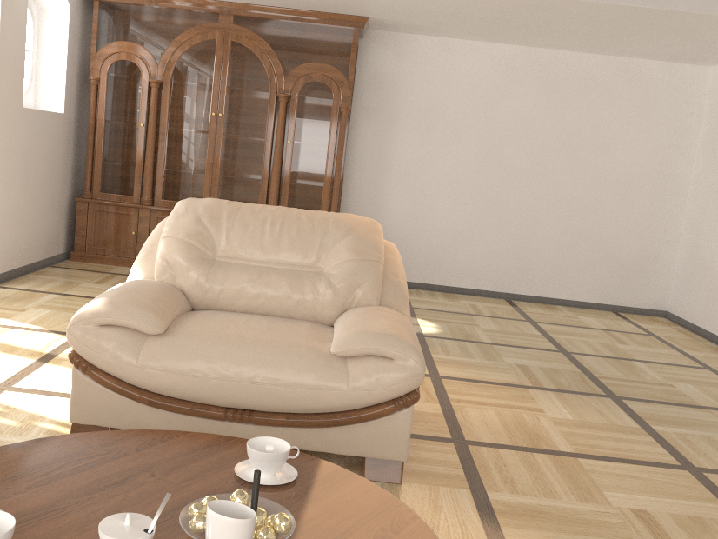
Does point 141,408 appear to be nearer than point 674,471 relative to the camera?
Yes

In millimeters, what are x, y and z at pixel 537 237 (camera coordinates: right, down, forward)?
(1657, -294, 7241)

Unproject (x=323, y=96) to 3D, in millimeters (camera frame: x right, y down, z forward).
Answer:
(-298, -1452, 6493)

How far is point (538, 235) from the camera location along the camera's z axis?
23.7 feet

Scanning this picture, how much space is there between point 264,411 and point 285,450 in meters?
0.97

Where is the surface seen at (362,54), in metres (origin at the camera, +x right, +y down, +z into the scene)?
(0.03, -1.94, 6.98)

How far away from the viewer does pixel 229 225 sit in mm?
3320

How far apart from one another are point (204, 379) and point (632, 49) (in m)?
5.29

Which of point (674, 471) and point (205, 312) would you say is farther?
point (674, 471)

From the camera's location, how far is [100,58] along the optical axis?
642cm

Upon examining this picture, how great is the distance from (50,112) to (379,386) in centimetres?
443

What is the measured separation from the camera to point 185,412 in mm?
2760

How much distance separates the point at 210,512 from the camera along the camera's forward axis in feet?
4.14

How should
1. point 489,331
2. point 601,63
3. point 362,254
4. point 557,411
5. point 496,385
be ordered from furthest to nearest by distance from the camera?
1. point 601,63
2. point 489,331
3. point 496,385
4. point 557,411
5. point 362,254

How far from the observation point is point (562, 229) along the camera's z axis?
7.23 meters

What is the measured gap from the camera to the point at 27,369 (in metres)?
3.58

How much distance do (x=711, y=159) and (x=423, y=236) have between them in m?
2.57

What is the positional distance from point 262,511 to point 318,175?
208 inches

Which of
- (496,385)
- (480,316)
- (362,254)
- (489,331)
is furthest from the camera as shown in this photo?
(480,316)

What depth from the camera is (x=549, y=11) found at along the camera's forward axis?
545 cm

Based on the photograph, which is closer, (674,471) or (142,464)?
(142,464)

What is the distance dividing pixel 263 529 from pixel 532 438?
2.27 metres

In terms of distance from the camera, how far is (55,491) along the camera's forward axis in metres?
1.60
